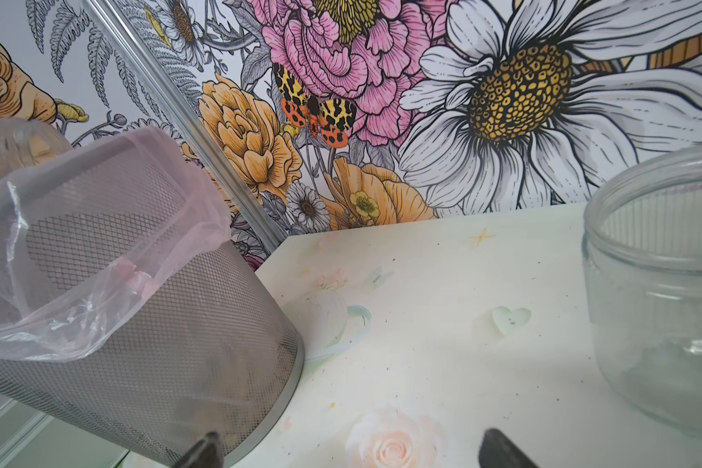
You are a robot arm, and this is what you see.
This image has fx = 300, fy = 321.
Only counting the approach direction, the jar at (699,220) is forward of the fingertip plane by 7.6cm.
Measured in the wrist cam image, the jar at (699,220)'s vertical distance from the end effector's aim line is 4.7cm up.
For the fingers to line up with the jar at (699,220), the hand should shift 16.6cm right.
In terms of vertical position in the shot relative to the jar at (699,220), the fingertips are further down.
